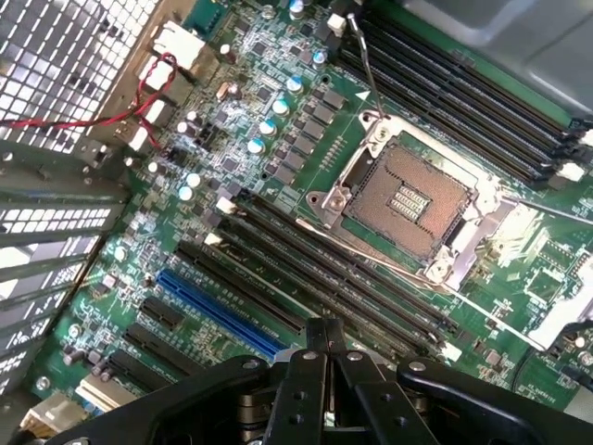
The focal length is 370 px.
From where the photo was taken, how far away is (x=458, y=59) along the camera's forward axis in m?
0.204

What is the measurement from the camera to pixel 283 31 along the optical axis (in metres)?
0.213

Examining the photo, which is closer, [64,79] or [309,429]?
[309,429]

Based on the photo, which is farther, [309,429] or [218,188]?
[218,188]

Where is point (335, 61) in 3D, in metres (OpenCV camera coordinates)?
(0.023, -0.094, 0.207)

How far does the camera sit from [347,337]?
0.215 m

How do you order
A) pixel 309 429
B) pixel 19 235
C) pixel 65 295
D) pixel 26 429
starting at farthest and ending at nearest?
pixel 65 295 → pixel 26 429 → pixel 19 235 → pixel 309 429

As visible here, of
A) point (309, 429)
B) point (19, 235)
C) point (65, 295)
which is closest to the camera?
point (309, 429)

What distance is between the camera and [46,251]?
0.182 meters

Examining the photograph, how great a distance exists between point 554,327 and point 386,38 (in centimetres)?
17.0

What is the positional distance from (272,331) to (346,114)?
136 millimetres

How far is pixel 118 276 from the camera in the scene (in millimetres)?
227

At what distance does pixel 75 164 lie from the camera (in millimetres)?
193

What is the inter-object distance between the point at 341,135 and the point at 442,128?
0.057 m

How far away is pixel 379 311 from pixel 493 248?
0.075m

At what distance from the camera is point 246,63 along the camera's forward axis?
215 mm

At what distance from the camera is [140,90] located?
19.6 centimetres

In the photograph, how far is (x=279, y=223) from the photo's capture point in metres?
0.217

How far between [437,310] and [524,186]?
86mm

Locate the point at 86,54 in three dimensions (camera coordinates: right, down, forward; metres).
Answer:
(-0.092, -0.076, 0.159)

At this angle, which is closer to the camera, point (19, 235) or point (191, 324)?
point (19, 235)

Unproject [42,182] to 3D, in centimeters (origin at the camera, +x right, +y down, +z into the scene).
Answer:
(-11.5, -2.0, 16.4)

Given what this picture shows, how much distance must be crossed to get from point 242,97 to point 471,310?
0.184 m
